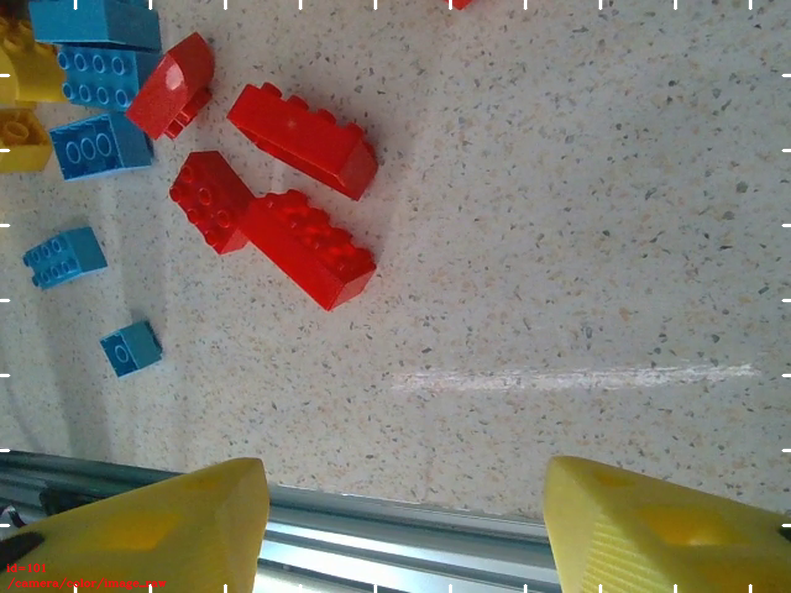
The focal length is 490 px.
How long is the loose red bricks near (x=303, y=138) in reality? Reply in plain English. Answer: Taking its longest dimension, the loose red bricks near (x=303, y=138) measure about 6.9 centimeters.
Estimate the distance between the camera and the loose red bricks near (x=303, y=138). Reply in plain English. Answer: The loose red bricks near (x=303, y=138) are at a depth of 20.6 centimeters.
